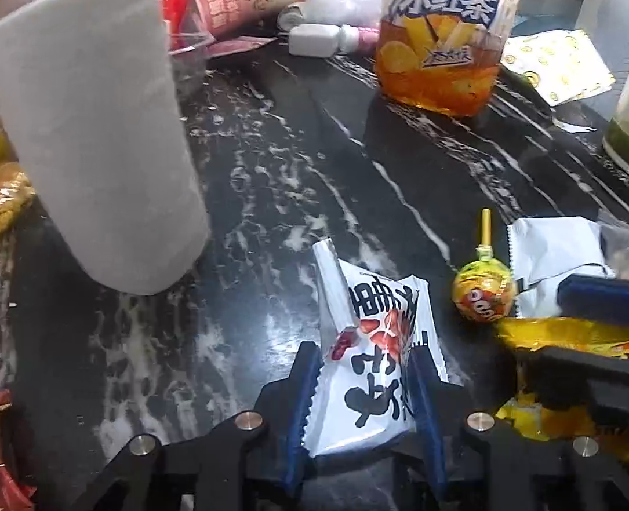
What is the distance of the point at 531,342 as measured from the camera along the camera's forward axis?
0.11 m

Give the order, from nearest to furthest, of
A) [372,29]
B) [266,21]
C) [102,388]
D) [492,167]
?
[102,388]
[492,167]
[372,29]
[266,21]

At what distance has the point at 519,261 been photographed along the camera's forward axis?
157mm

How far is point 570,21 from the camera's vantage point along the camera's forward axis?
1184mm

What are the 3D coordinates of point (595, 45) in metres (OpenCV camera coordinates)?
(0.484, -0.388, 0.402)

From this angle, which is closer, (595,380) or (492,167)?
(595,380)

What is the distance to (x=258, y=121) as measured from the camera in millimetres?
239

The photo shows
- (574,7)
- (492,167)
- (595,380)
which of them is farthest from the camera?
(574,7)

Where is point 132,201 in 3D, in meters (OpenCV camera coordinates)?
(-0.068, -0.020, 0.119)

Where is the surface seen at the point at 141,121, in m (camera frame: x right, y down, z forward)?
(-0.059, -0.044, 0.104)

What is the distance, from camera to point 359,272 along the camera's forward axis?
0.12 metres

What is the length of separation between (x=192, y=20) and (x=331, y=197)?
8.33 inches

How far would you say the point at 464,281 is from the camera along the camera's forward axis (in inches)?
5.26

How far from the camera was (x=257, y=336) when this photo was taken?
0.14m

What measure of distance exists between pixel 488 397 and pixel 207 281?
0.13 meters

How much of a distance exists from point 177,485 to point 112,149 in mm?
100

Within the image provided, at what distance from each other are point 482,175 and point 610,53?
53.7cm

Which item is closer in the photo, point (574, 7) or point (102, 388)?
point (102, 388)

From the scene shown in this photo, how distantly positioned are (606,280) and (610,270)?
47 millimetres

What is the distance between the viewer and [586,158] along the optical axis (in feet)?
0.77

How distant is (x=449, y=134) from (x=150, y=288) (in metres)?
0.22

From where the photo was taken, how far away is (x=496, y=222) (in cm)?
18.0

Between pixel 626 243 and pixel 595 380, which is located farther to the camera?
pixel 626 243
